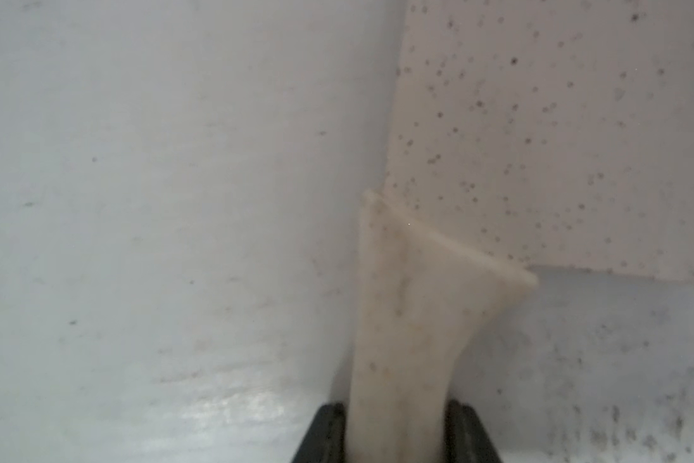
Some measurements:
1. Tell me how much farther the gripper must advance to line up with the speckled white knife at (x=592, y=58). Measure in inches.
0.7 inches in the pointing direction.
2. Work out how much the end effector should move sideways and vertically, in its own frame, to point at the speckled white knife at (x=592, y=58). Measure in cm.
Go 3.8 centimetres to the right and 7.3 centimetres up.
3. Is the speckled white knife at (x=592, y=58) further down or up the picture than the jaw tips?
In the picture, the speckled white knife at (x=592, y=58) appears further up.
